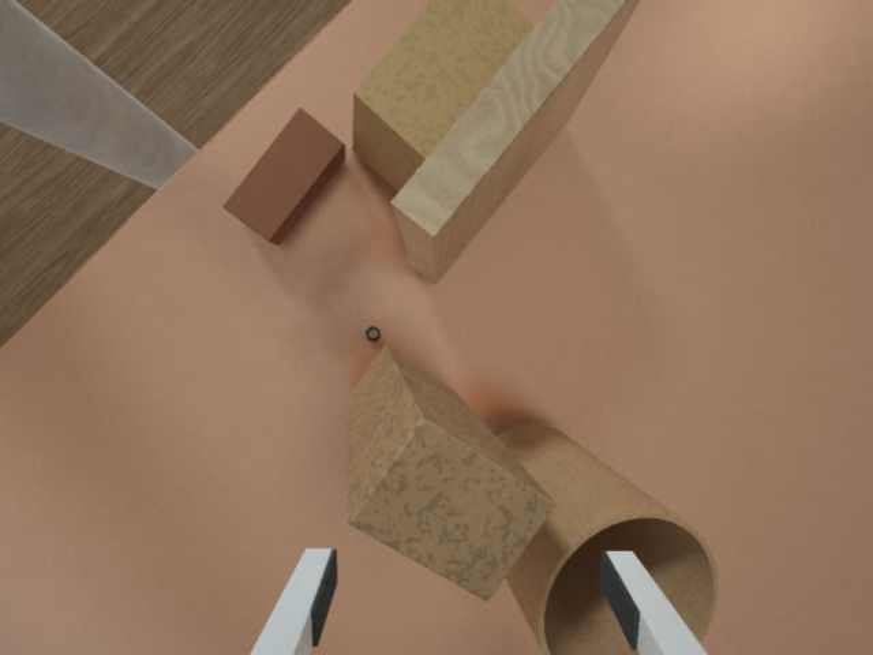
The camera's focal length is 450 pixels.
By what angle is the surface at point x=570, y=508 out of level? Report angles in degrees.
90
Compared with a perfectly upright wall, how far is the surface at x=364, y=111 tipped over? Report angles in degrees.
1
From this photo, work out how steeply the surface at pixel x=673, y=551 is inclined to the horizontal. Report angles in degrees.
90
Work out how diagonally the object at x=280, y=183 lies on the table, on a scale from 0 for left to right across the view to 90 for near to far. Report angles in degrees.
52
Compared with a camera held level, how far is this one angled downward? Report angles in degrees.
77
